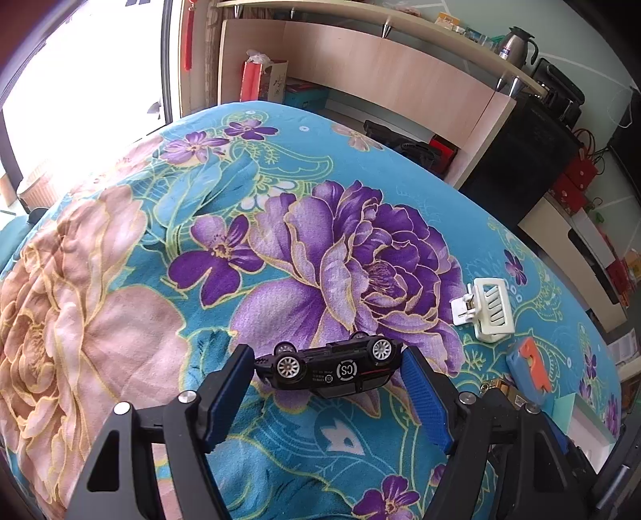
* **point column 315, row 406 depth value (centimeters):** 13
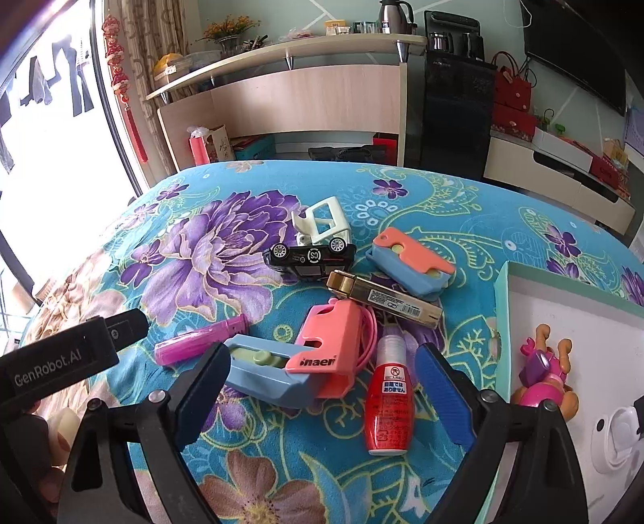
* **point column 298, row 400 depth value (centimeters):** 11
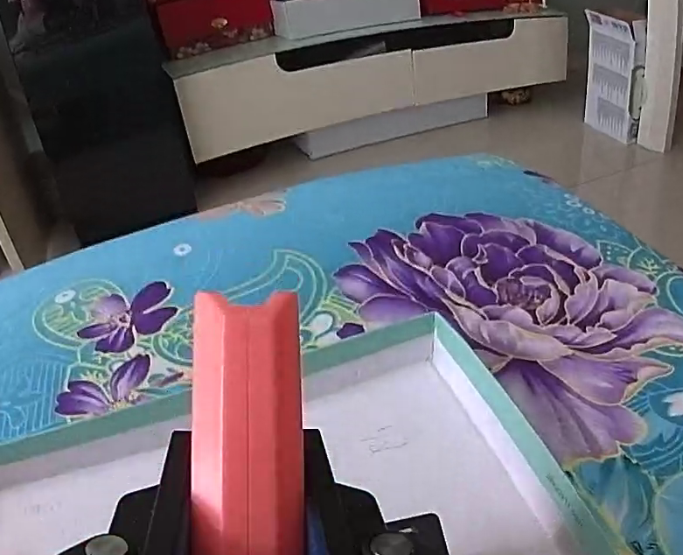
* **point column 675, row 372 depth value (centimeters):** 25
